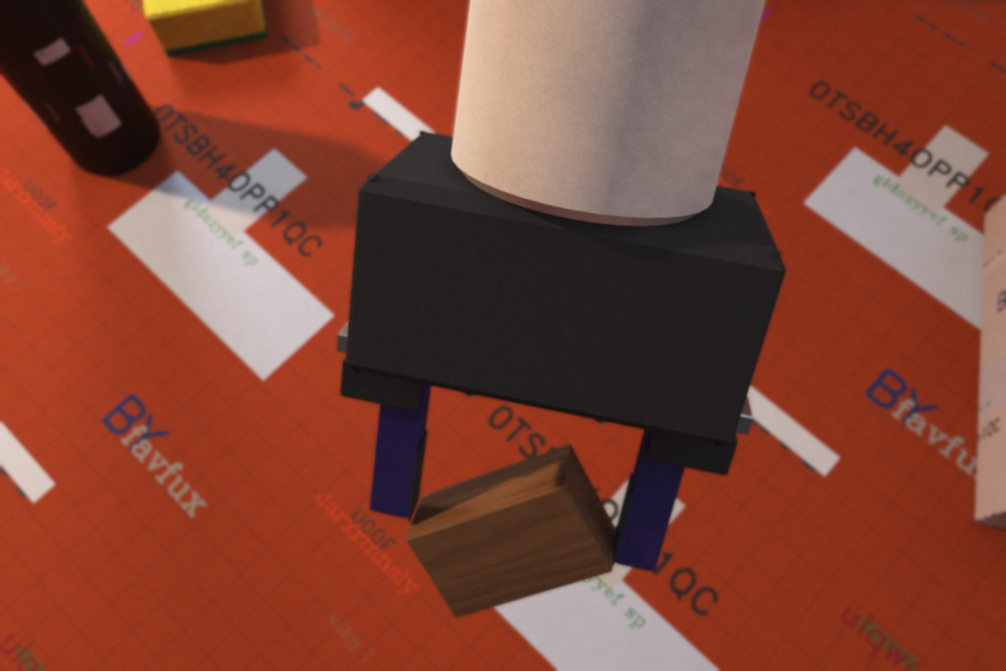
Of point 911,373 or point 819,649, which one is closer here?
point 819,649

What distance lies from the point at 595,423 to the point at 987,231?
0.272 m

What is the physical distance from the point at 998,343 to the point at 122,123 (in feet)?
1.737

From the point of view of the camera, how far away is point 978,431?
489 mm

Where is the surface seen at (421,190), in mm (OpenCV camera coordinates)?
(-19, -33, 198)

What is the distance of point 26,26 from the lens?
442mm

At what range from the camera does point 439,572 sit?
0.262 meters

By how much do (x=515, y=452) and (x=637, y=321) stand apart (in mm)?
297

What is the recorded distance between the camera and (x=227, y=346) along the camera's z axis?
517 millimetres

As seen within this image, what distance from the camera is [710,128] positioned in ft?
0.619

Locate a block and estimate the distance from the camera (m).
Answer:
(513,533), 0.252 m

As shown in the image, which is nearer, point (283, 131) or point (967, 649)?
point (967, 649)

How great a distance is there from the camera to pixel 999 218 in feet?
1.706

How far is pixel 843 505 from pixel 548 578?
0.916 ft

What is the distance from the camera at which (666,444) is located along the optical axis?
236 mm

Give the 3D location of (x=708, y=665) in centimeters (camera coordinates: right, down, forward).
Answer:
(10.5, 16.9, 44.6)

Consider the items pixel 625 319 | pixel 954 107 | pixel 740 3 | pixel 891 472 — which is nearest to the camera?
pixel 740 3

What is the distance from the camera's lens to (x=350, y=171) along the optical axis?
56.2cm
